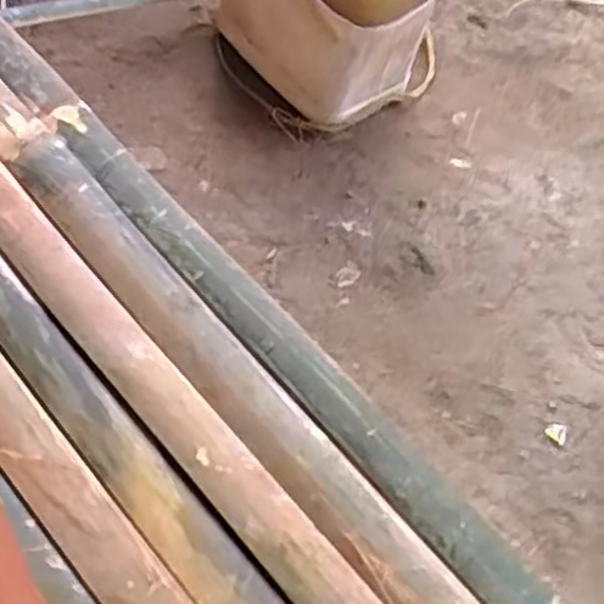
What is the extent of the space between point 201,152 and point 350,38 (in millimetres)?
156

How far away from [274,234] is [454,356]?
171mm

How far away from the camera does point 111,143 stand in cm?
56.7

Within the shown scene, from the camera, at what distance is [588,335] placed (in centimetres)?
64.3

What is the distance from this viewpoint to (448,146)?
2.407ft

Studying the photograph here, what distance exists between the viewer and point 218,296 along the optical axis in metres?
0.523

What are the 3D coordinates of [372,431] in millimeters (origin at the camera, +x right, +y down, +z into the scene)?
(41, 79, 494)

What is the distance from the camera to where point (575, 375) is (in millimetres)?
623

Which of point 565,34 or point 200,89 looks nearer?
point 200,89

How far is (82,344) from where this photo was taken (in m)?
0.494

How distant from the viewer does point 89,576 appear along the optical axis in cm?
43.5

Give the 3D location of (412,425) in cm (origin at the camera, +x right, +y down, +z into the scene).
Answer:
(7.8, 8.9, 59.3)

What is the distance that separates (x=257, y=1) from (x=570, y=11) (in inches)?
14.63

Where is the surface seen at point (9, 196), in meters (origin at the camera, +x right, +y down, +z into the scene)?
(-0.205, -0.074, 0.535)

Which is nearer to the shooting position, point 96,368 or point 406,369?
point 96,368

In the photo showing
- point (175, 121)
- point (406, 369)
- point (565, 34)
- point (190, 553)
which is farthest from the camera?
point (565, 34)

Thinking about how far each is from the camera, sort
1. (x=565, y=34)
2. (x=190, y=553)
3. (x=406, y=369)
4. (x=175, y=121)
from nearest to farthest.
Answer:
(x=190, y=553) < (x=406, y=369) < (x=175, y=121) < (x=565, y=34)

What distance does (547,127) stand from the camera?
768 millimetres

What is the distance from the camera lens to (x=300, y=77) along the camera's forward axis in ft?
2.307

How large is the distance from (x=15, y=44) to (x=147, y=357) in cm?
29.6

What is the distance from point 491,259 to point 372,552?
0.288 metres

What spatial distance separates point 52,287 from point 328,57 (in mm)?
307
